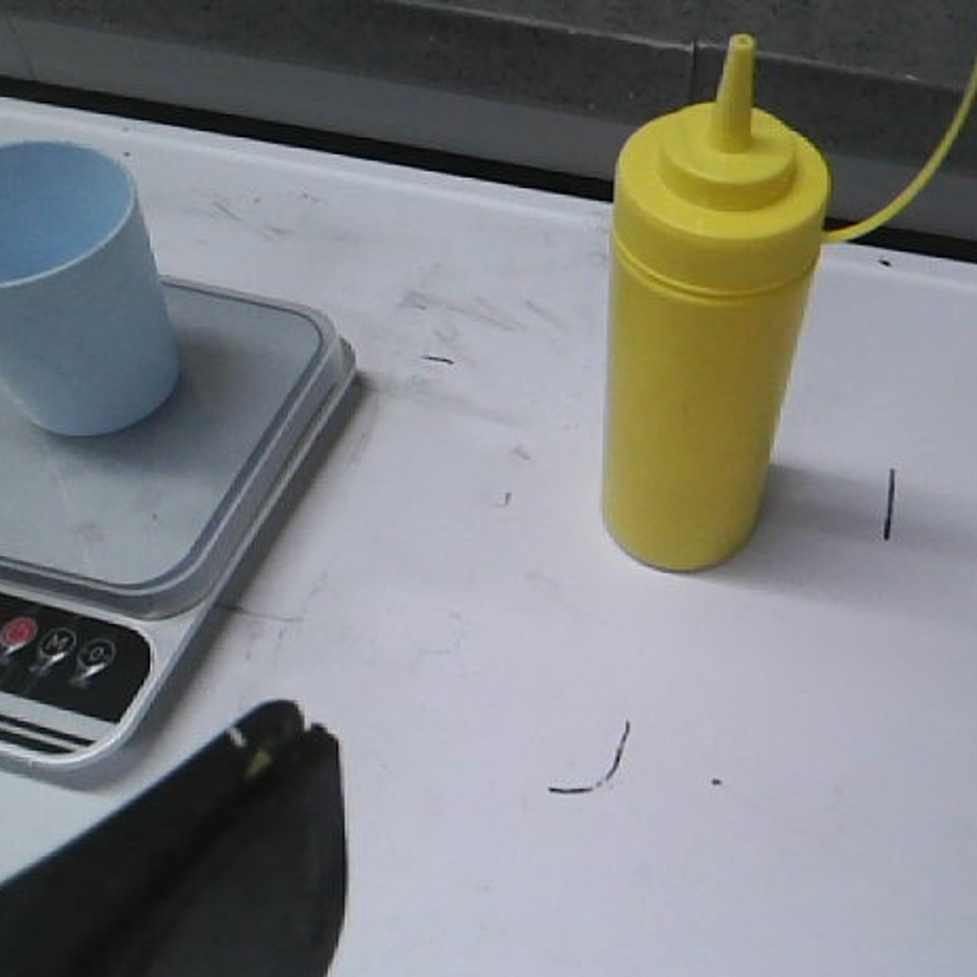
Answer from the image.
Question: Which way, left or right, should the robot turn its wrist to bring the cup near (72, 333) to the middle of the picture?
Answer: left

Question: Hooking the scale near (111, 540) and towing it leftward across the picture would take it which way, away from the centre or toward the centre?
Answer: away from the centre

